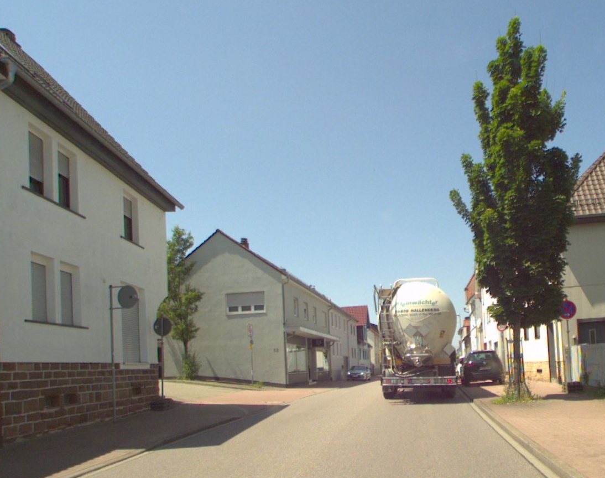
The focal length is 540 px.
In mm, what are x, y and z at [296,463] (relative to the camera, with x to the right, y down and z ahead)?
(-76, 3094, 7191)

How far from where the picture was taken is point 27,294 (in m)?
12.2

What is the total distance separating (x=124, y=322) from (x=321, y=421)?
7548mm

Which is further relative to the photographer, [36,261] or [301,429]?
[36,261]

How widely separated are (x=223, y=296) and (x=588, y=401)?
24.7 metres

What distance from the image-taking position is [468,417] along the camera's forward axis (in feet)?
37.1

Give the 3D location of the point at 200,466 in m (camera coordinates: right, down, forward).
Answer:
(-1.48, 3.32, 7.78)

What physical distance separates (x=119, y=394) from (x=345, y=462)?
1016 cm

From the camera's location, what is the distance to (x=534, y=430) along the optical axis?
832 cm

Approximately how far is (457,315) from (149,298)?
9.88 meters

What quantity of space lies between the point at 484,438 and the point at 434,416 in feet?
11.9

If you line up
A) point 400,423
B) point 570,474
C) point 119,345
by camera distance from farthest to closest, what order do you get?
point 119,345
point 400,423
point 570,474

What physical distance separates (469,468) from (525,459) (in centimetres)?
93

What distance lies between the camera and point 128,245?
1736 cm

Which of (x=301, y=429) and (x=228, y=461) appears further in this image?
(x=301, y=429)

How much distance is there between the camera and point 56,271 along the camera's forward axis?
13432mm

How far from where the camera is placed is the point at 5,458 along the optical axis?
31.3ft

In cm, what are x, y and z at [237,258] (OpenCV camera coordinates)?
(-367, 132, 3389)

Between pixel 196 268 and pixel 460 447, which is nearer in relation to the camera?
pixel 460 447

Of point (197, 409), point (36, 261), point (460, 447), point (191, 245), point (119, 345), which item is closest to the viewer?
point (460, 447)

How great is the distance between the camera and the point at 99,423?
46.3 ft

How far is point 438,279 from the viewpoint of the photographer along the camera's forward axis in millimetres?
16414

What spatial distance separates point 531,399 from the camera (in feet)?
42.9
